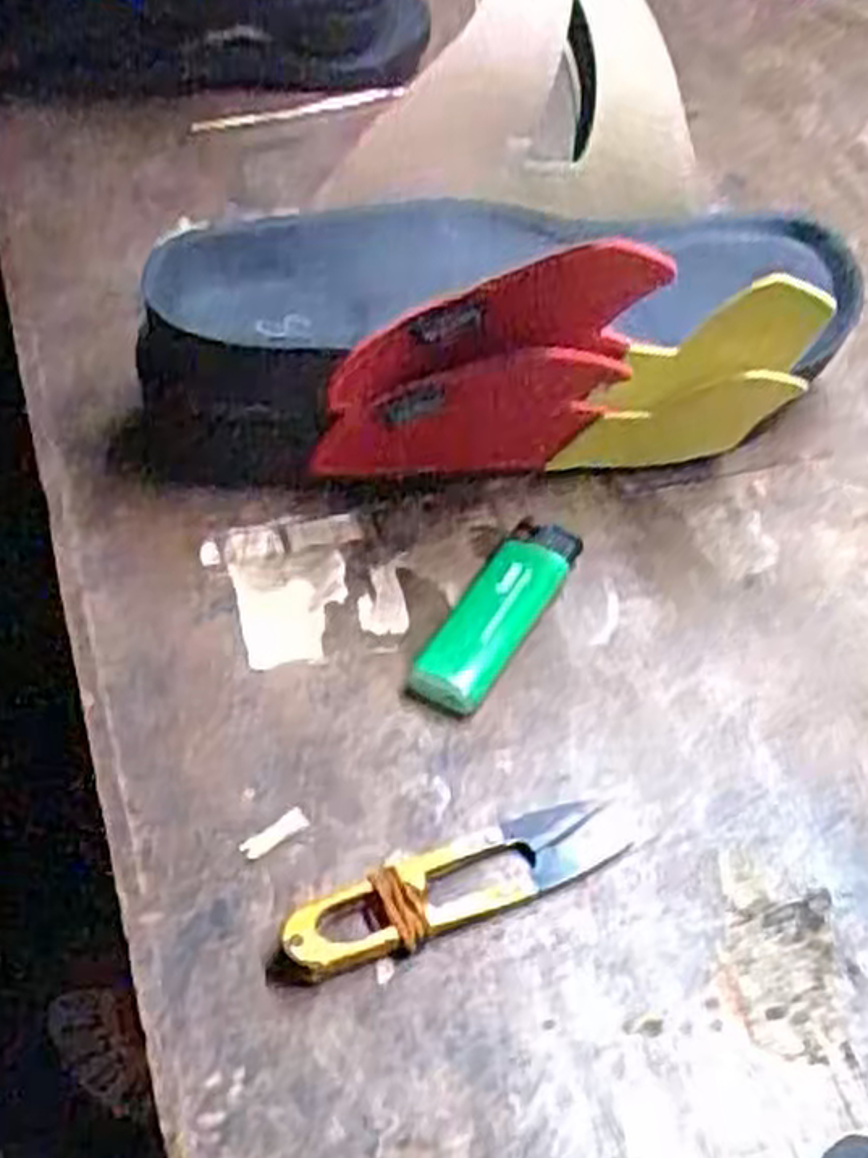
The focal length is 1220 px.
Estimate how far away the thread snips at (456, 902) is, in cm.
33.0
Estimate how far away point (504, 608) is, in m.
0.380
